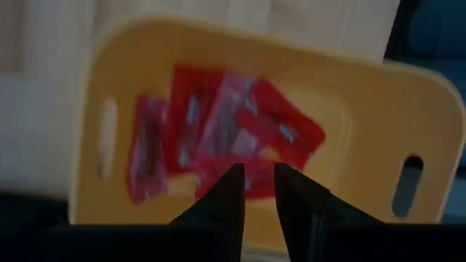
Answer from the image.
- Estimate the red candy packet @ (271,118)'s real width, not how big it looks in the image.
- 55 millimetres
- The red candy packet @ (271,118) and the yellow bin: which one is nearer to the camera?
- The yellow bin
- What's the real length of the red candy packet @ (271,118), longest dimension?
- 99 millimetres
